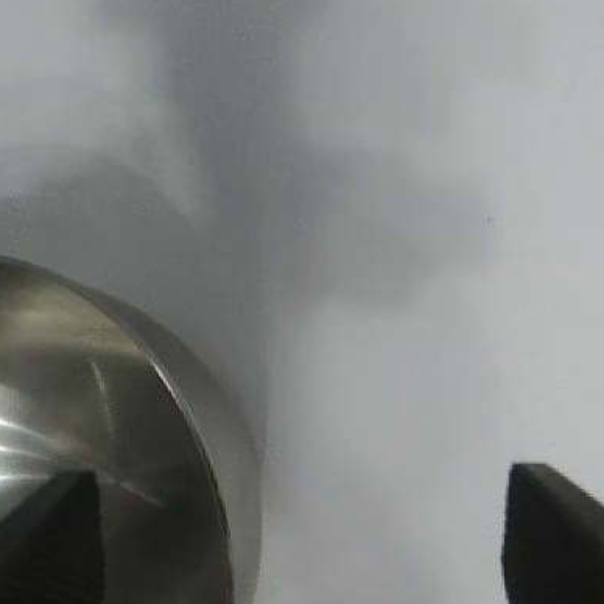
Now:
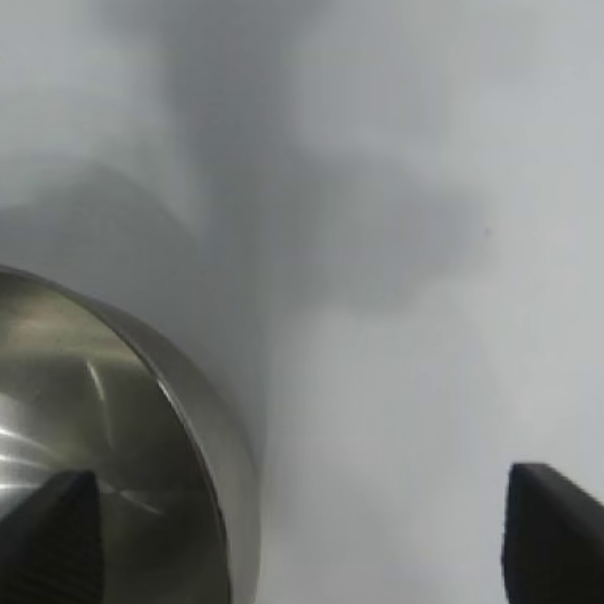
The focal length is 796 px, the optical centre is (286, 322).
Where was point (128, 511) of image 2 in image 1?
[129, 502]
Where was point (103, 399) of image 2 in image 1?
[103, 390]
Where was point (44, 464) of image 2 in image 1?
[44, 455]
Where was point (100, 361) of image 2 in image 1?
[100, 352]
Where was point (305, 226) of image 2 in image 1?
[307, 217]
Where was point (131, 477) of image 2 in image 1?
[132, 468]
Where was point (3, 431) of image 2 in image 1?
[4, 423]
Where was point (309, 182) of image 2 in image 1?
[310, 173]
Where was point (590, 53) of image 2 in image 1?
[594, 43]
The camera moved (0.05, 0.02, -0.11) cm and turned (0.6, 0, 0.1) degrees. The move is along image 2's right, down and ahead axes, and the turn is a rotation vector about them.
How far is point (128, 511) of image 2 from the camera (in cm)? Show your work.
Match in image 1: (129, 502)
Lens distortion: small
Corrected for the turn = (129, 502) rotated by (-0.6, 0, -0.1) degrees = (129, 511)
Shift in x = 129 − 128 = 1 px, too small to triangulate
Estimated depth ≈ 32.1 cm
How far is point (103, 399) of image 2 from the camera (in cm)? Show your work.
Match in image 1: (103, 390)
Lens distortion: small
Corrected for the turn = (103, 390) rotated by (-0.6, 0, -0.1) degrees = (103, 399)
Shift in x = 103 − 103 = 0 px, too small to triangulate
Estimated depth ≈ 32.6 cm
